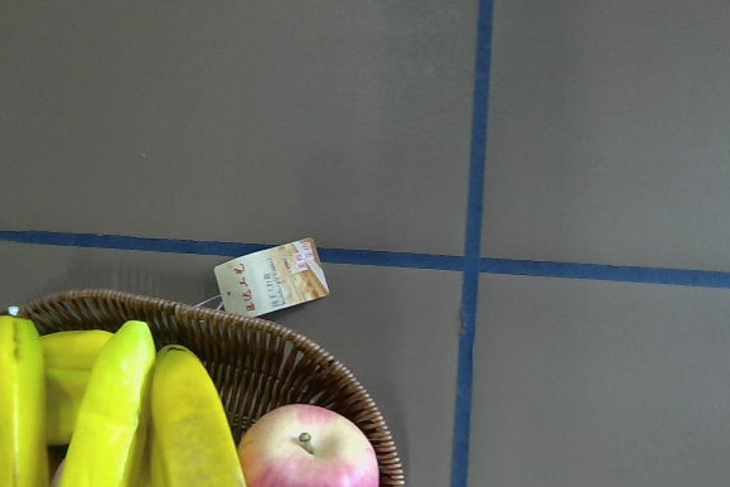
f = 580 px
Turn the picture a quarter turn clockwise: would the pink apple at (310, 469) be below or above the ribbed yellow fruit at (193, 440)? below
Seen by the camera, which item is not farther right, the ribbed yellow fruit at (193, 440) or the pink apple at (310, 469)? the ribbed yellow fruit
Sorting by position in the frame with the highest in the image listed first, which of the pink apple at (310, 469) or the small paper tag at (274, 279) comes first? the small paper tag
